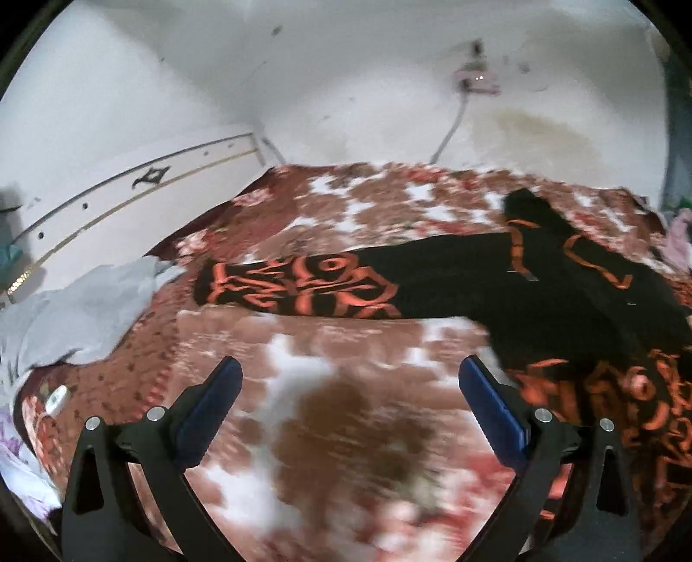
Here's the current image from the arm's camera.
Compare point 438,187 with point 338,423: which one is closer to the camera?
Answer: point 338,423
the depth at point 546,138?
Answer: 736 mm
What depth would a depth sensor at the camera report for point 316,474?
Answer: 178 mm
